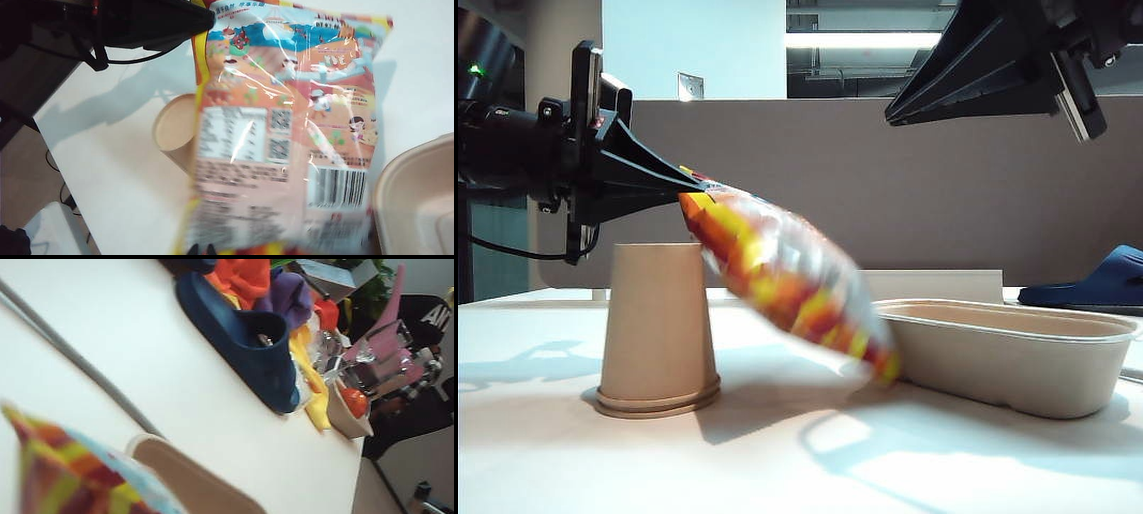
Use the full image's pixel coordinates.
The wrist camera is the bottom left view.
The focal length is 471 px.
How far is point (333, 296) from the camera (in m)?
1.299
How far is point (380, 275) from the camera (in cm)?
141.7
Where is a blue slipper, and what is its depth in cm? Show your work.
Pixel: (241, 342)
Opposite edges: (195, 273), (297, 389)
Apparent size = √((297 - 195)² + (389 - 273)²) = 154 px
Real size ≈ 23.1 cm
Distance = focal length × real size / apparent size = 471 × 23.1 / 154 = 70.7 cm
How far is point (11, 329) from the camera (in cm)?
32.7
